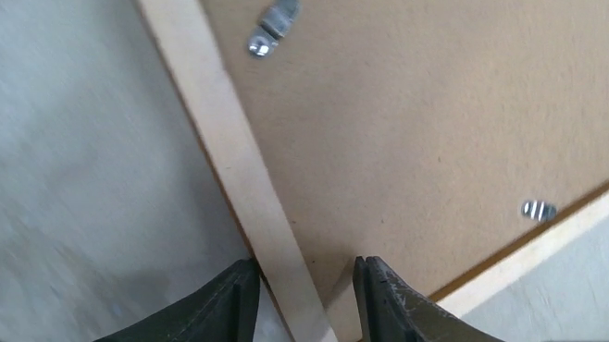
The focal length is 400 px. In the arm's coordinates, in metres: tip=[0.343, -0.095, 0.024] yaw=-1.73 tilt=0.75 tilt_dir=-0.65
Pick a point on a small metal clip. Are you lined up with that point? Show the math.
Small metal clip: at (280, 15)
Where the gripper would land if lowered vertically: (309, 266)
Offset right in the image ≈ -0.012 m
Offset up in the image ≈ 0.086 m
Image right, in the arm's axes = (cos(yaw), sin(yaw)) = (cos(-1.73), sin(-1.73)) = (-0.159, -0.987)
Image up, in the arm's axes = (-sin(yaw), cos(yaw)) = (0.987, -0.159)
Move = offset right × image right + offset up × image up = -0.012 × (-0.159, -0.987) + 0.086 × (0.987, -0.159) = (0.087, -0.002) m
Target = tip + move = (0.343, -0.095) + (0.087, -0.002) = (0.430, -0.097) m
Length of the move = √(0.087² + (-0.002)²) = 0.087 m
Lined up (within 0.02 m)? 0.087 ≥ 0.02, so no
